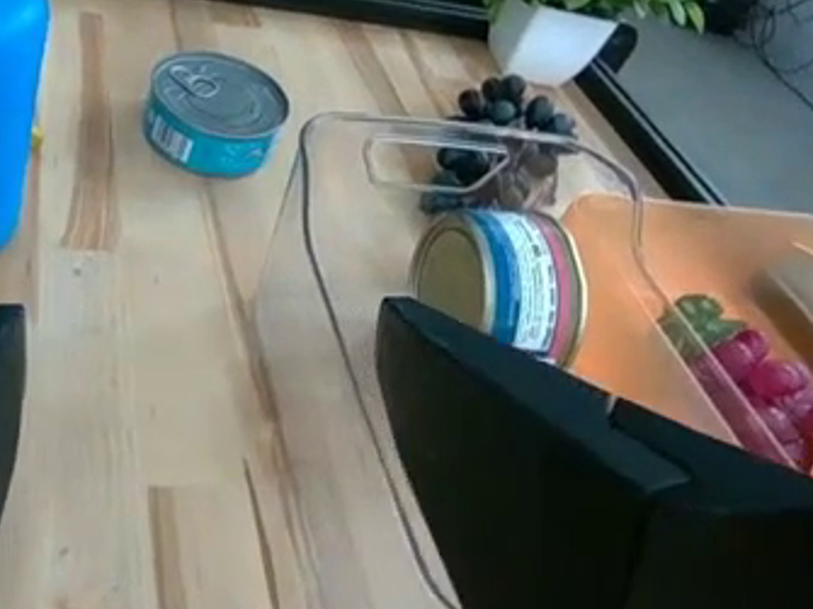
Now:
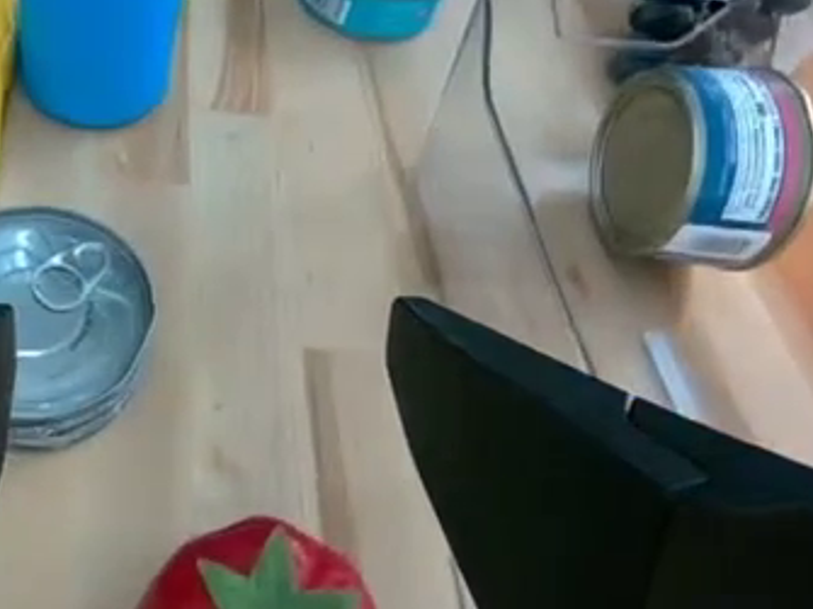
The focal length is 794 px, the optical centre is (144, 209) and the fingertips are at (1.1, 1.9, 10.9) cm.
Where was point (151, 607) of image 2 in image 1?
out of view
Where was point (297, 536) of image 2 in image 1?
out of view
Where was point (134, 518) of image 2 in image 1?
out of view
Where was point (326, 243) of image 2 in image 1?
[169, 377]
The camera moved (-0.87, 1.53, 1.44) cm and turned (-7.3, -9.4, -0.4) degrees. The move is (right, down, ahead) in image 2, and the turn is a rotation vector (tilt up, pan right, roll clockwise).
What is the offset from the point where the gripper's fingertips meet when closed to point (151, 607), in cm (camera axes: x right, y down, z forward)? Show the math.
In image 1: out of view, so can't triangulate
Depth ≈ 20.7 cm
Right of the camera = (x − centre x) × depth / focal length = (151 − 144) × 20.7 / 794 = 0.2 cm
Down from the camera = (y − centre y) × depth / focal length = (607 − 209) × 20.7 / 794 = 10.4 cm
Offset = (right, down, depth) − fingertips = (0.2, 10.4, 20.7) − (1.1, 1.9, 10.9) = (-0.9, 8.5, 9.8) cm
Would the fingertips close on that exact spot? no
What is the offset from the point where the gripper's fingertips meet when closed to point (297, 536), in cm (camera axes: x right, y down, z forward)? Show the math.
In image 1: out of view, so can't triangulate
Depth ≈ 21.2 cm
Right of the camera = (x − centre x) × depth / focal length = (297 − 144) × 21.2 / 794 = 4.1 cm
Down from the camera = (y − centre y) × depth / focal length = (536 − 209) × 21.2 / 794 = 8.7 cm
Offset = (right, down, depth) − fingertips = (4.1, 8.7, 21.2) − (1.1, 1.9, 10.9) = (3.0, 6.8, 10.3) cm
Would the fingertips close on that exact spot? no
